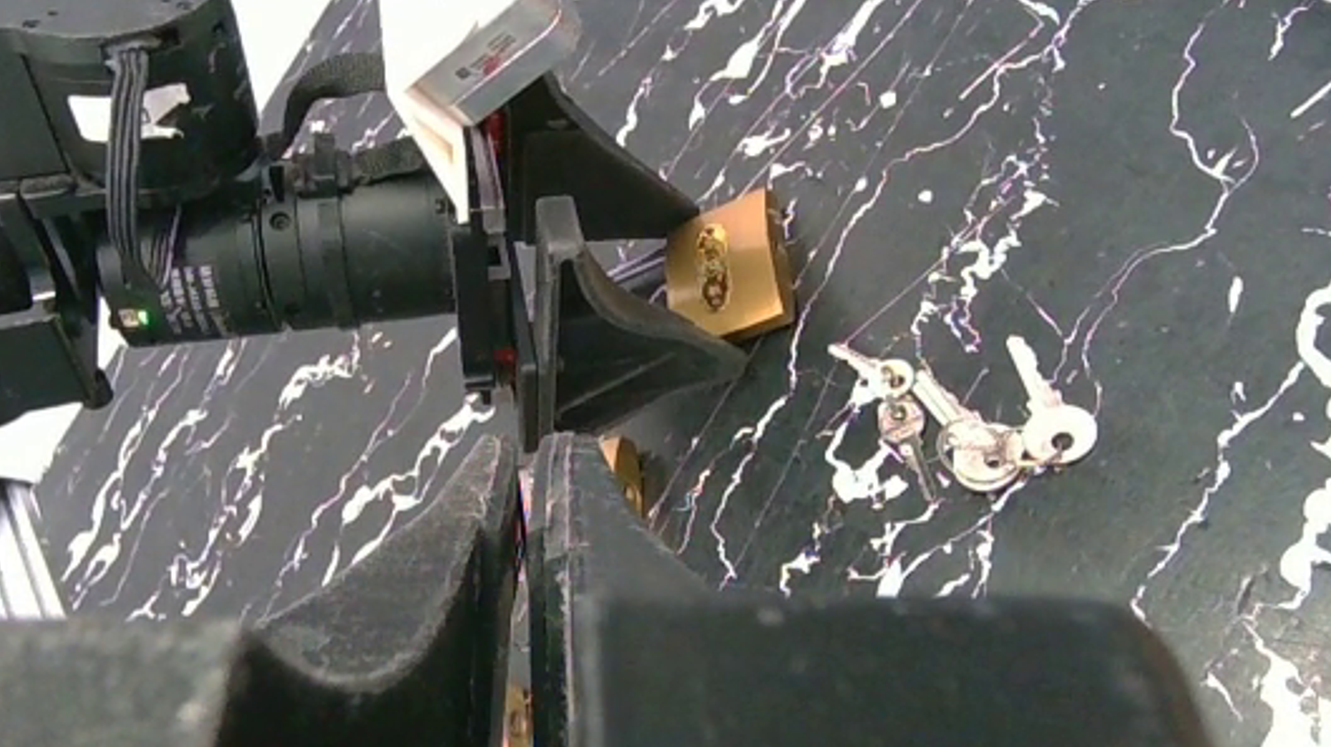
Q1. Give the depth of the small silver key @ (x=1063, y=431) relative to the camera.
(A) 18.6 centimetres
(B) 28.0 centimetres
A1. B

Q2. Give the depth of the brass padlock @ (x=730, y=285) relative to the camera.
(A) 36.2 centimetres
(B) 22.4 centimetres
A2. A

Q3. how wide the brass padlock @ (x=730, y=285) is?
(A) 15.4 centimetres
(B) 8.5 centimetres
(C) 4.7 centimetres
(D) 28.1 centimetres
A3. C

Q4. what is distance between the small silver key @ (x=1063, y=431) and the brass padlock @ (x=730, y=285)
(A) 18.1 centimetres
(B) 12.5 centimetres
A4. B

